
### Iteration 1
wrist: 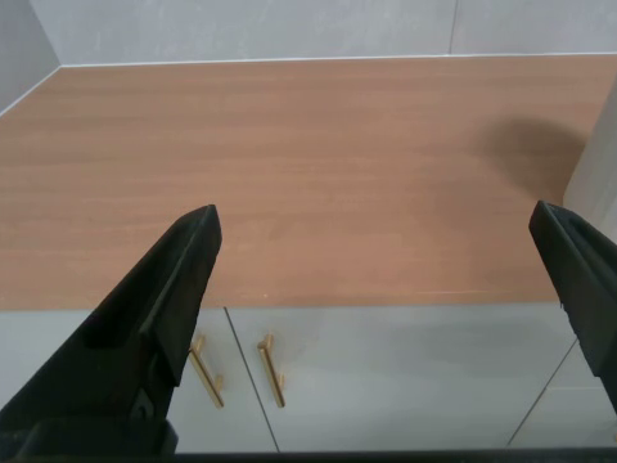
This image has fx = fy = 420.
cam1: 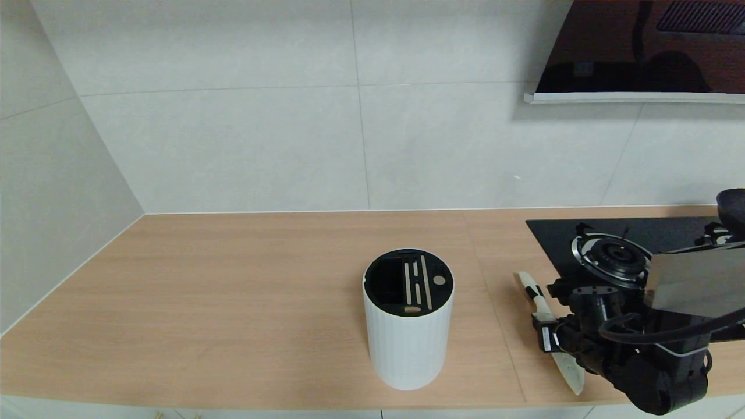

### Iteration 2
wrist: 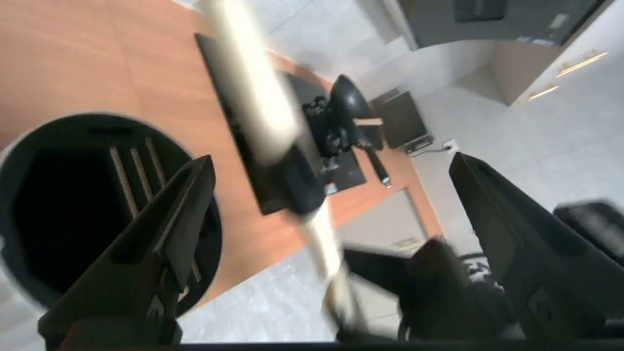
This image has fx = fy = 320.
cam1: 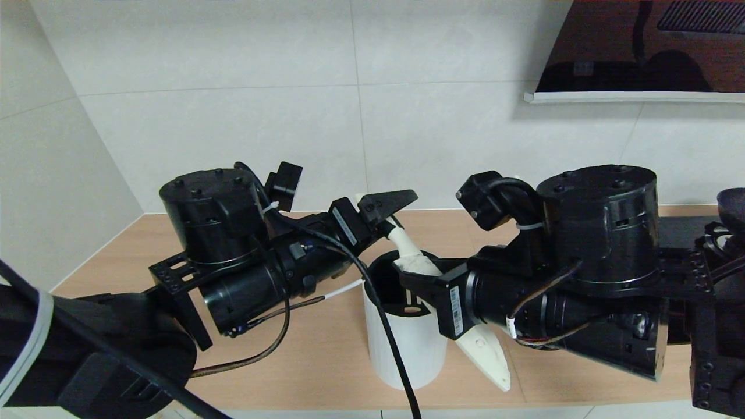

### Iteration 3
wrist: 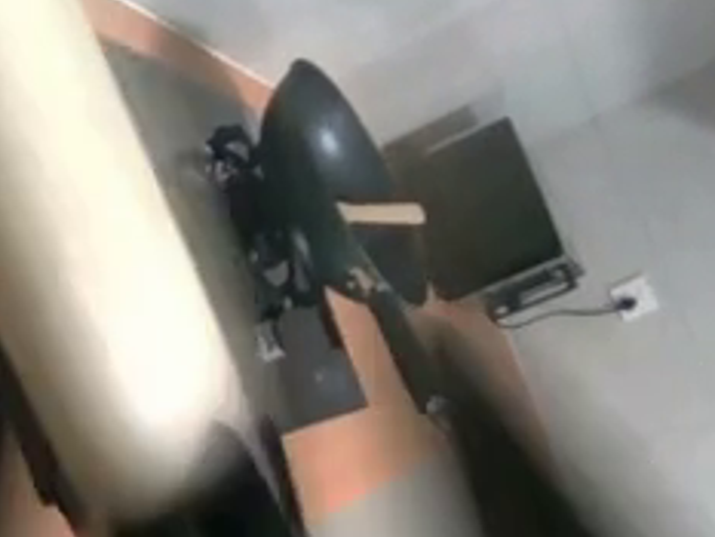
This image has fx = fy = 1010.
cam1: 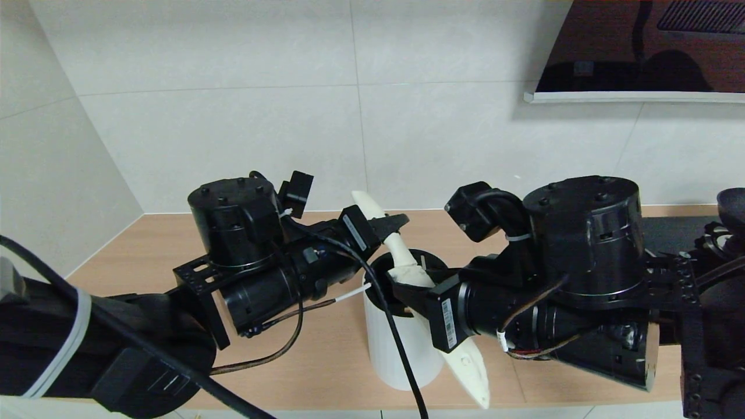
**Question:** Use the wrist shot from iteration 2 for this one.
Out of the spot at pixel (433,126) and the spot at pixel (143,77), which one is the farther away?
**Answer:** The spot at pixel (433,126).

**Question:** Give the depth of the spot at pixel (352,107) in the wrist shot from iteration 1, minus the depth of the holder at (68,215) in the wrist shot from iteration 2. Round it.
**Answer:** 0.52m.

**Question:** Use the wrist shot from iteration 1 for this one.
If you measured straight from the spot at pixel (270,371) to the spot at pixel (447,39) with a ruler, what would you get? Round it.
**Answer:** Around 0.71m.

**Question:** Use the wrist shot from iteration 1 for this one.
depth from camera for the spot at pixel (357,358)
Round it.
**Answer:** Around 0.49m.

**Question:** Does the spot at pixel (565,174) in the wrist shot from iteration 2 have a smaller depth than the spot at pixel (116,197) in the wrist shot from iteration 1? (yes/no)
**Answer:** No.

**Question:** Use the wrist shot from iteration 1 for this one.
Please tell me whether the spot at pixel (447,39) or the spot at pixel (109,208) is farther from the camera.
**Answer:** The spot at pixel (447,39).

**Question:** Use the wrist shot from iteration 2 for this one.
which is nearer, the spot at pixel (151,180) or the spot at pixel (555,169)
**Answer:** The spot at pixel (151,180).

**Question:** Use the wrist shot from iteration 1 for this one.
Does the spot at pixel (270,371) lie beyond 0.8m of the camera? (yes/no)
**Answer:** No.

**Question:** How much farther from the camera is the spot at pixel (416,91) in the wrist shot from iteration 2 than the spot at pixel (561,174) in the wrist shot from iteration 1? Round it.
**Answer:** 1.49m.

